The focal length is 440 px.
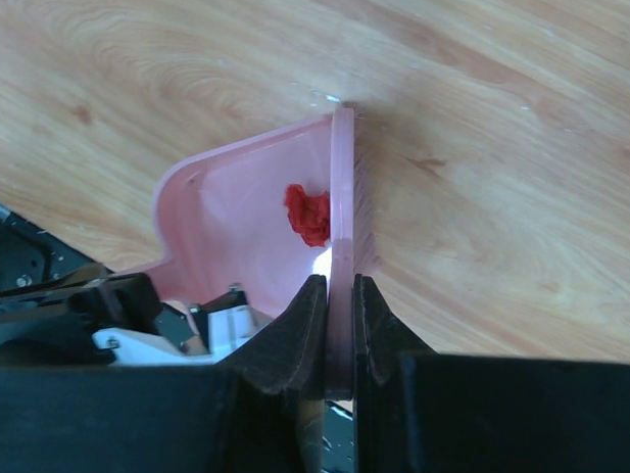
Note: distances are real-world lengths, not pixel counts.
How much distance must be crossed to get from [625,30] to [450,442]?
27.3 centimetres

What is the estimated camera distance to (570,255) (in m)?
0.26

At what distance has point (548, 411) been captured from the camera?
30 millimetres

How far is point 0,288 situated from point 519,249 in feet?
1.48

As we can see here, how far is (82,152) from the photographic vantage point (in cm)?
35.3

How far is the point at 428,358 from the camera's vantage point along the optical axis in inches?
1.32

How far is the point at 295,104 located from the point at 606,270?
221 mm

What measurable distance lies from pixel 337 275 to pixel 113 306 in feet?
0.38

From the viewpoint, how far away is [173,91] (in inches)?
12.26

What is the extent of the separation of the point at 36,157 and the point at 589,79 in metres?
0.41

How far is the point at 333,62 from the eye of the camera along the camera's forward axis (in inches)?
10.68

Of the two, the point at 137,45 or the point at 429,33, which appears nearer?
the point at 429,33

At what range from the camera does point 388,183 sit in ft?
0.93

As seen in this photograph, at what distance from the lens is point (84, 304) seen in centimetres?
18.8

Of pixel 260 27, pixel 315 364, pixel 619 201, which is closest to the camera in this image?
pixel 315 364

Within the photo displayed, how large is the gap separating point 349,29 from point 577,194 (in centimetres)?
16.9

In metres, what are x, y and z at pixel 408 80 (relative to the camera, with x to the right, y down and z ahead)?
(0.057, -0.094, 0.260)

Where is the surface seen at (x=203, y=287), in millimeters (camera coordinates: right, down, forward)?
(-81, 38, 327)

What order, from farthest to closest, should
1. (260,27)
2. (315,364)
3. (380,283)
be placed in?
1. (380,283)
2. (260,27)
3. (315,364)

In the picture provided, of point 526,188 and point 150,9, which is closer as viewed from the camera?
point 526,188

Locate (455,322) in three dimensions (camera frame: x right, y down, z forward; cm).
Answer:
(9.8, 6.0, 30.0)

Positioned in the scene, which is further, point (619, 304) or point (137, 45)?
point (137, 45)

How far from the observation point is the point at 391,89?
26.5cm
